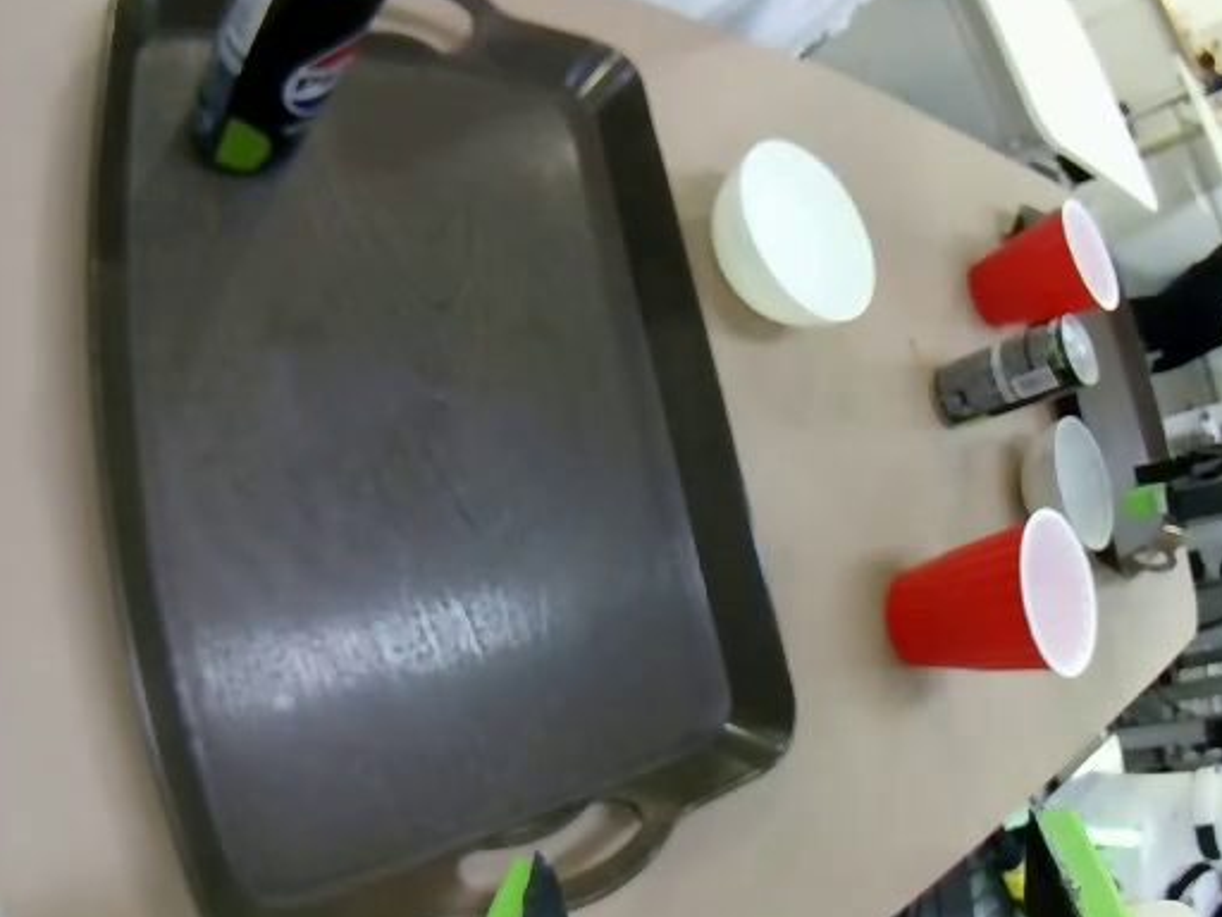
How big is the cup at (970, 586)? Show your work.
Physical span ~ 12.4 cm
Edges: (895, 580), (1095, 596)
Span in the image = sqrt((1095 - 895)**2 + (596 - 580)**2) = 201 px
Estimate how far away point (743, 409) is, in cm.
46.9
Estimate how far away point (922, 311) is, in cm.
61.9
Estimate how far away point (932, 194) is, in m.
0.67
